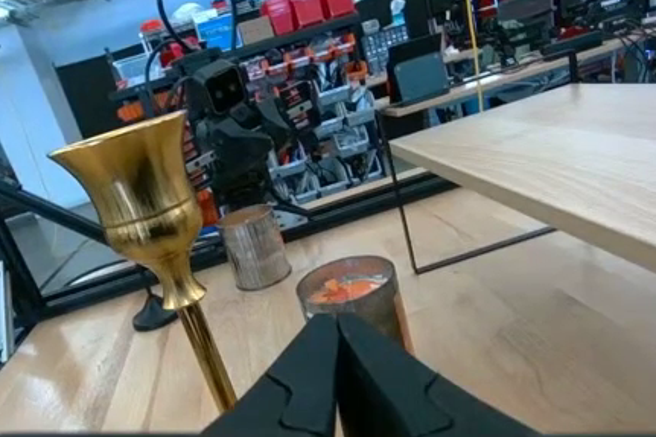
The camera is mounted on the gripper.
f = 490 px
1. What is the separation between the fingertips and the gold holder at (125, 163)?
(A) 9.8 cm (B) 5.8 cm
(B) 5.8 cm
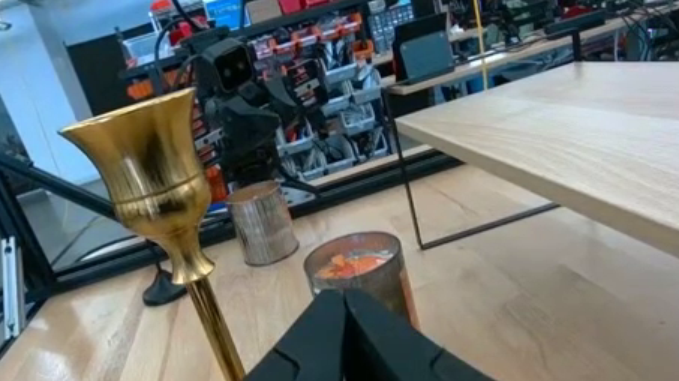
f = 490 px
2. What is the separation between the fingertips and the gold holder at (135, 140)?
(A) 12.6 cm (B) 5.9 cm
(B) 5.9 cm
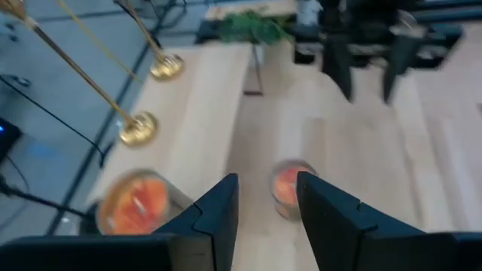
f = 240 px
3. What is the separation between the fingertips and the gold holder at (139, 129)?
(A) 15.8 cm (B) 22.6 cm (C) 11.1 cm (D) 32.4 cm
(D) 32.4 cm
